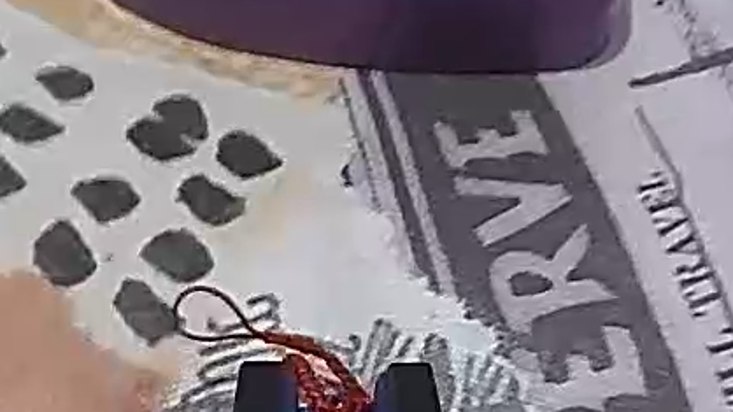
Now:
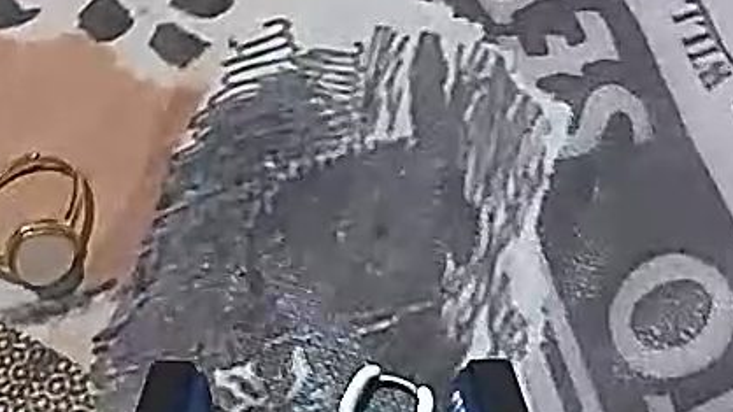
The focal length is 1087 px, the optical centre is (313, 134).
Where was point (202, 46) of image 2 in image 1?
[176, 321]
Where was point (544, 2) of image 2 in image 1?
[568, 311]
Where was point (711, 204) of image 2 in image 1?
out of view
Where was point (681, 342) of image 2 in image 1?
out of view
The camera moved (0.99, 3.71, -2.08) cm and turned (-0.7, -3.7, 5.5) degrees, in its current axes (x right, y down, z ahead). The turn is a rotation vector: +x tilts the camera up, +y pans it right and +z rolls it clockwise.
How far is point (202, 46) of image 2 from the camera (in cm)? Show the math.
Same point in image 1: (176, 321)
Lens distortion: small
With the camera's turn undone = (176, 321) rotated by (0.7, 3.7, -5.5) degrees = (265, 315)
Shift in y = 315 - 46 = 269 px
Pixels from centre = 315 - 134 = 181 px
Depth = (focal length · move down - pixels from centre · move ahead) / shift = (1087 · 3.71 - 181 · (-2.08)) / 269 = (4032.77 - (-376.48)) / 269 = 4409.25 / 269 = 16.4 cm
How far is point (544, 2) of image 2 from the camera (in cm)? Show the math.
Same point in image 1: (568, 311)
Lens distortion: small
With the camera's turn undone = (568, 311) rotated by (0.7, 3.7, -5.5) degrees = (658, 271)
Shift in y = 271 - 2 = 269 px
Pixels from centre = 271 - 134 = 137 px
Depth = (focal length · move down - pixels from centre · move ahead) / shift = (1087 · 3.71 - 137 · (-2.08)) / 269 = (4032.77 - (-284.96)) / 269 = 4317.73 / 269 = 16.1 cm
